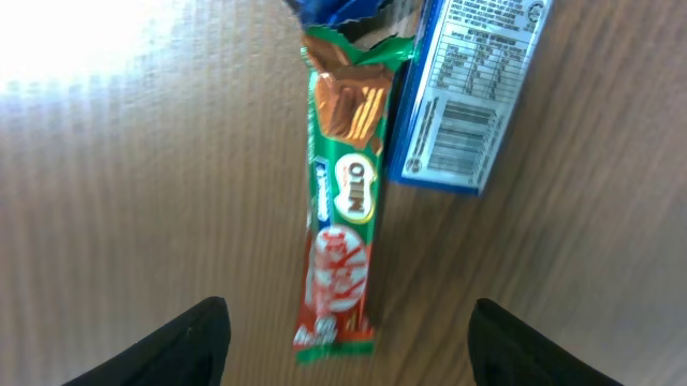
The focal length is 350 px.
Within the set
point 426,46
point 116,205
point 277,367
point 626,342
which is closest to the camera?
point 426,46

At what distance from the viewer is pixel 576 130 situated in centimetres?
15.4

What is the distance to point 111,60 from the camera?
0.117 m

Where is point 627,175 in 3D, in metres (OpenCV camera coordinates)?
(0.138, -0.009, 0.169)

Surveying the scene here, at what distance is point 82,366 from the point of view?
0.542 feet

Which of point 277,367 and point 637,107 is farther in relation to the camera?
point 277,367

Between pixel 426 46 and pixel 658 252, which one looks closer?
pixel 426 46

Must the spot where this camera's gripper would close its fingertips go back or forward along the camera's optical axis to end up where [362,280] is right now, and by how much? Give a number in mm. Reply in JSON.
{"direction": "forward", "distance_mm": 49}

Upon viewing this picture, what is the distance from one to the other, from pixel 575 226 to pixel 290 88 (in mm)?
157

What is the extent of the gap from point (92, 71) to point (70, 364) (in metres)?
0.139

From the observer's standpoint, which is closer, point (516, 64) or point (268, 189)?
point (516, 64)

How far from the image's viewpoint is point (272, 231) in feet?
0.497

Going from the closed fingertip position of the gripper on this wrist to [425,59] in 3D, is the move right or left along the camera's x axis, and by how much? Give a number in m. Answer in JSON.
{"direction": "right", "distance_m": 0.027}

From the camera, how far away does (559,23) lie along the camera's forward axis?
0.134 m

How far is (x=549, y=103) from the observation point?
14.7 centimetres

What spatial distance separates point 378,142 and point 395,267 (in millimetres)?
72

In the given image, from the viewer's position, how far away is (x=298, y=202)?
14.8 centimetres

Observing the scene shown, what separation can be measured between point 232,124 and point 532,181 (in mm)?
135

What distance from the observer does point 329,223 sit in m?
0.130

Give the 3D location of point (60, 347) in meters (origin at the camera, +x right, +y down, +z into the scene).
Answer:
(-0.132, 0.072, 0.160)

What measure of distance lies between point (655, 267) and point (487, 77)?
174 mm

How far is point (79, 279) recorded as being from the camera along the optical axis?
147mm

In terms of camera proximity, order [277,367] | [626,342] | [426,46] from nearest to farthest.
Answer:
[426,46], [277,367], [626,342]

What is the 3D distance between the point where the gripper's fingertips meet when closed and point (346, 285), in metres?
0.048

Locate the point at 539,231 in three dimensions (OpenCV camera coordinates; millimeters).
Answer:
(97, 19, 174)

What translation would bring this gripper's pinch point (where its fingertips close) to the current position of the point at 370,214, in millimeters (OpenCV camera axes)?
(10, -26, 37)

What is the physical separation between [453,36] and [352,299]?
4.17 inches
